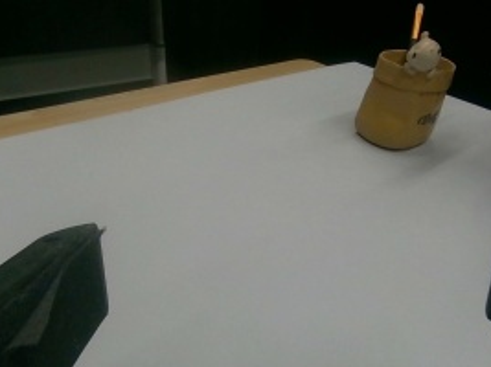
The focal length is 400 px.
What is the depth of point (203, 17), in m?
1.902
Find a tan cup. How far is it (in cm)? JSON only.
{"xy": [403, 100], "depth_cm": 36.6}
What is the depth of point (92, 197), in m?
0.296
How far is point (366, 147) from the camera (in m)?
0.400
